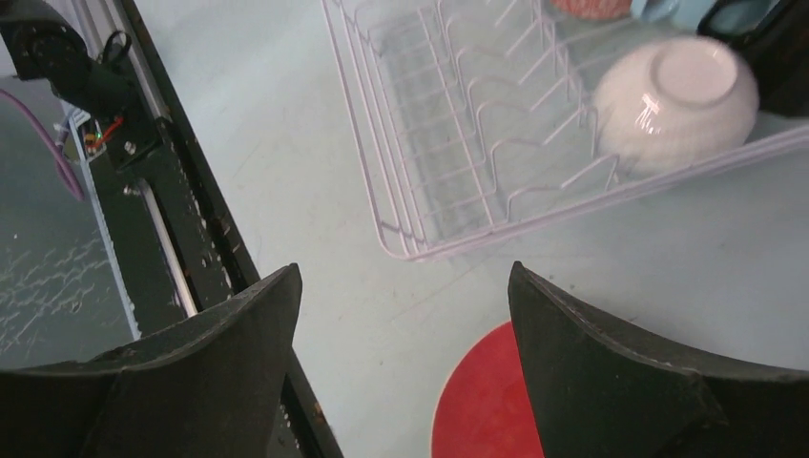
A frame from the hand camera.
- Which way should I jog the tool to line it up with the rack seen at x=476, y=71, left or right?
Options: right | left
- right
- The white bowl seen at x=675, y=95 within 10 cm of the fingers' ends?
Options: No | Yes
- No
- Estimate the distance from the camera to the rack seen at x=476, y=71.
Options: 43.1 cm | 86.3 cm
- 43.1 cm
